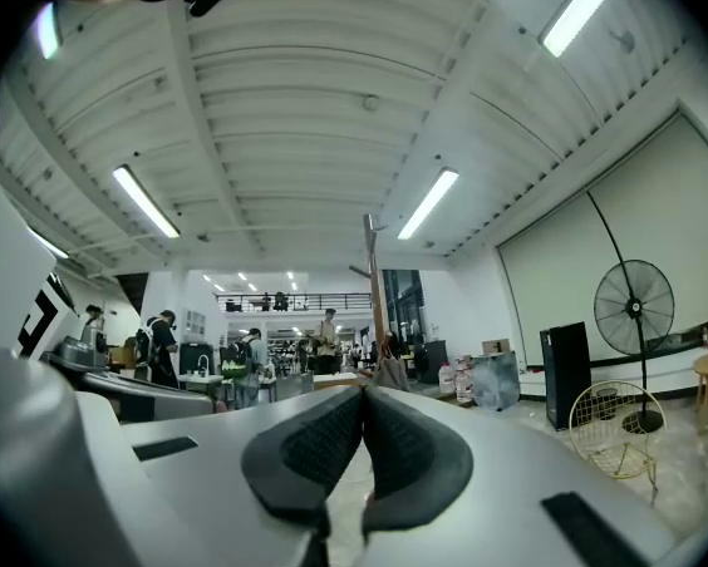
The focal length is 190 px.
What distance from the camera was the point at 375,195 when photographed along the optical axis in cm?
246.7

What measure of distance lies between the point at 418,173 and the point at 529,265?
7.935 feet

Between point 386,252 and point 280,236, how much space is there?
2.143m

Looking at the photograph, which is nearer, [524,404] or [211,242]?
[524,404]

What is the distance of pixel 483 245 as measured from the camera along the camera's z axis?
10.633ft

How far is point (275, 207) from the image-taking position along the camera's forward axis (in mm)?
2531

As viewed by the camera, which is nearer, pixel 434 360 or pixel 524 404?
pixel 524 404

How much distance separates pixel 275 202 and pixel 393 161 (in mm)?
1635

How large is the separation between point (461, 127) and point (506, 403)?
12.213 ft

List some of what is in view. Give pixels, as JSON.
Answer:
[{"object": "stand", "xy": [373, 282]}]

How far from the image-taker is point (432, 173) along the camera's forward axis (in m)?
2.095

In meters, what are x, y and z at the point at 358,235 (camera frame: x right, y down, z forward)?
(0.077, -0.876, 3.373)

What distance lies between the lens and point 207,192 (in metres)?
2.036

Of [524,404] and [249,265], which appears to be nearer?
[524,404]

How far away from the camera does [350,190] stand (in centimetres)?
236.7

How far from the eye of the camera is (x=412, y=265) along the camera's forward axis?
13.521 feet

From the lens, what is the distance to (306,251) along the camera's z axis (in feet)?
12.420

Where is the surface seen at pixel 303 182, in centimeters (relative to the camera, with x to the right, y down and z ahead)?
(-63.4, -125.5, 217.3)
